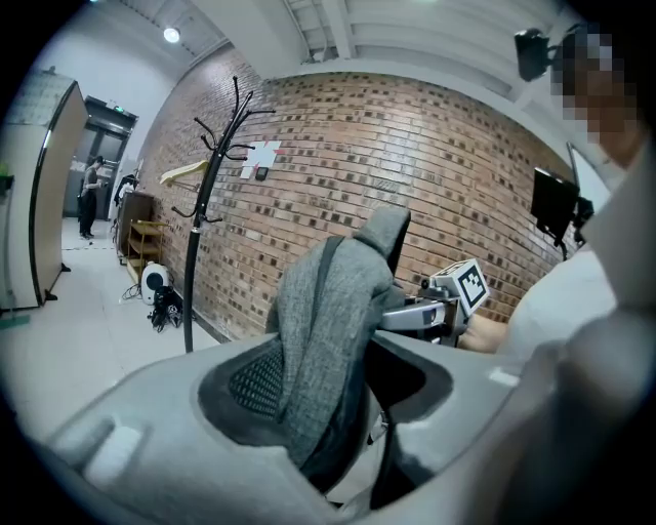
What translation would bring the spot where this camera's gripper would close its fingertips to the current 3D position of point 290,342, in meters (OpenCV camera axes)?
(-0.029, -0.009, -0.033)

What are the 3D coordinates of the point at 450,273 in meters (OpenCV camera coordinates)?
(0.190, 0.019, 0.205)

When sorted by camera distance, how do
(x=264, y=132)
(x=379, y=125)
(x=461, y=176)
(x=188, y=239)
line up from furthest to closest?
(x=188, y=239)
(x=264, y=132)
(x=379, y=125)
(x=461, y=176)

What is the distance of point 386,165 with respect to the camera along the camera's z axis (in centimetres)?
74.7

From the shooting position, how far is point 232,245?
3.353 feet

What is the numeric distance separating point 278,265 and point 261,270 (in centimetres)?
13.4

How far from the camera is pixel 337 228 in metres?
0.829

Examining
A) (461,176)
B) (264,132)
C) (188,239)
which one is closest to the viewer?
(461,176)

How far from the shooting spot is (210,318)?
1.136 metres

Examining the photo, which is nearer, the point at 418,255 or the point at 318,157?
the point at 418,255

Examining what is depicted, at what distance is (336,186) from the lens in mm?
819

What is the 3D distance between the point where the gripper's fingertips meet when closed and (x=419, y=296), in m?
0.218

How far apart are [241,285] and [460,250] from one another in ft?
4.557

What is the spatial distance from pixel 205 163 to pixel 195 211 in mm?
224

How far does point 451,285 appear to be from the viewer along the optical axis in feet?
0.634

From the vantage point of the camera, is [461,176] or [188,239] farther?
[188,239]

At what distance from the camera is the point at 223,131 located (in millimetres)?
512

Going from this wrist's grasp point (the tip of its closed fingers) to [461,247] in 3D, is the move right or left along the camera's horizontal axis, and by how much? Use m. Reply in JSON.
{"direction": "right", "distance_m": 0.702}

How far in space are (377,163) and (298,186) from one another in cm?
47.7

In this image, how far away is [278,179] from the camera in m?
0.906

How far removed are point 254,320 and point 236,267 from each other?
405 millimetres

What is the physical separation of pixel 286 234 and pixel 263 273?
297 millimetres

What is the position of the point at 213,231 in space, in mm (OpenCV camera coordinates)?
(-929, -241, 1075)

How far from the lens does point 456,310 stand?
180mm

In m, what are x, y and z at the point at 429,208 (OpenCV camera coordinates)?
(0.533, -0.276, 0.707)

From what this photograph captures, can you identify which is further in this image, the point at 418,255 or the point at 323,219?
the point at 323,219

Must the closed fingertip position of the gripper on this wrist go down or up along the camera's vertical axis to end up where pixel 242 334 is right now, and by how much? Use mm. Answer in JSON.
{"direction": "down", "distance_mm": 521}
